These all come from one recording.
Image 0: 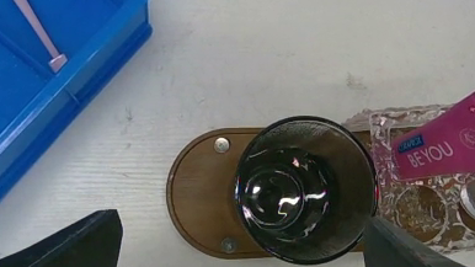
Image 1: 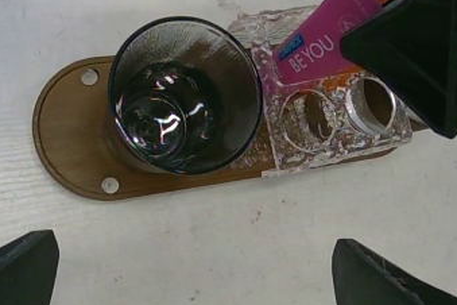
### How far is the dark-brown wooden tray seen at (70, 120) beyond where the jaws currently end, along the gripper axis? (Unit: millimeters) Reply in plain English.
180 mm in the pointing direction.

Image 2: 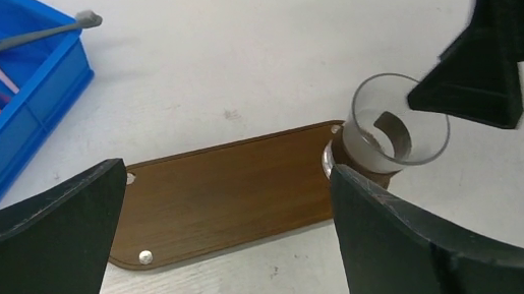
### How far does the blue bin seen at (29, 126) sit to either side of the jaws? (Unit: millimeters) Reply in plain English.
Something like 200 mm left.

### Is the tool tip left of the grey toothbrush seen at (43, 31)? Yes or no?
no

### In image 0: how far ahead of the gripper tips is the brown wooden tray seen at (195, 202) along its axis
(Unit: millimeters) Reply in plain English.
130 mm more.

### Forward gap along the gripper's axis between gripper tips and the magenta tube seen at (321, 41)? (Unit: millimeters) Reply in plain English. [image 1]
Approx. 170 mm.

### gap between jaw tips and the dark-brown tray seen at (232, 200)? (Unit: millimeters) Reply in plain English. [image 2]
Distance is 245 mm.

